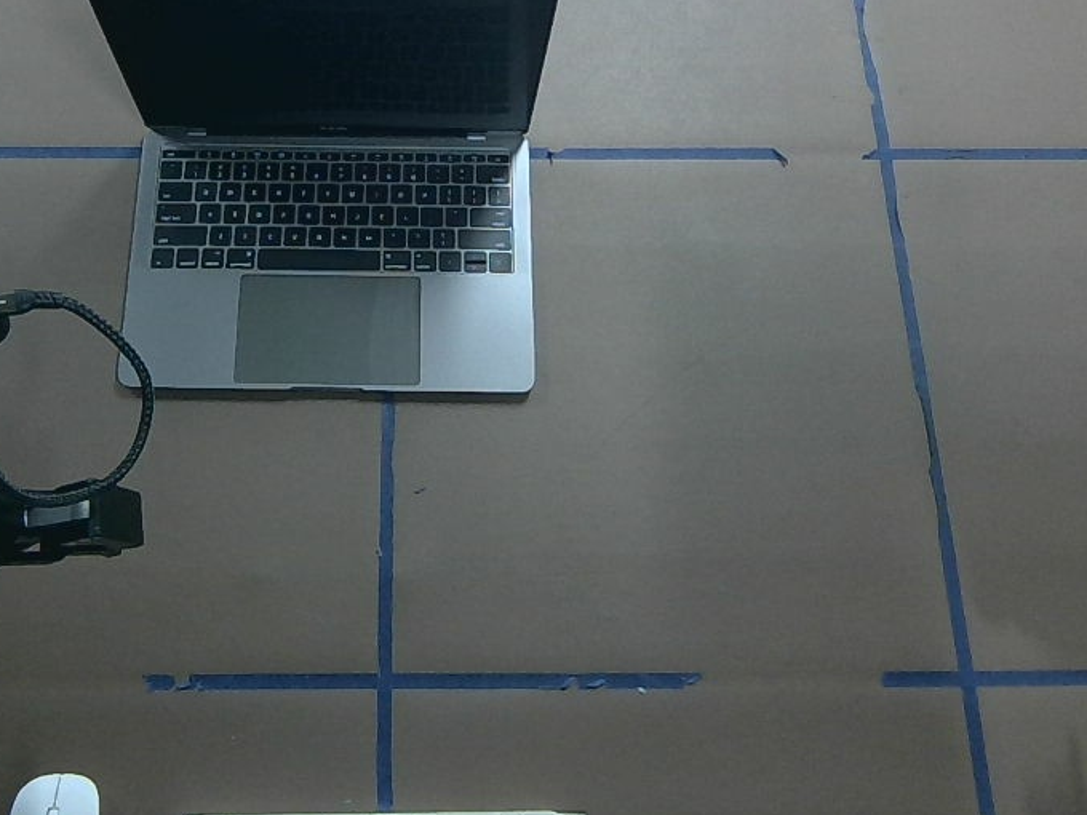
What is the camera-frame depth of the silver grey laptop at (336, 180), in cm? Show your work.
Real size ≈ 31.3 cm
Edge pixels: (138, 180), (533, 180)
Size in pixels = 533 - 138 = 395 px
Focal length ≈ 1120 px
Depth = focal length * real size / size in pixels = 1120 * 31.3 / 395 = 88.7 cm
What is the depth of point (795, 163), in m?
0.896
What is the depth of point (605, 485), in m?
0.803
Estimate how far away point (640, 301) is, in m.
0.855
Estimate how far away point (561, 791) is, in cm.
73.5
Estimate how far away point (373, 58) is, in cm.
91.9
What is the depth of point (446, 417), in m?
0.823
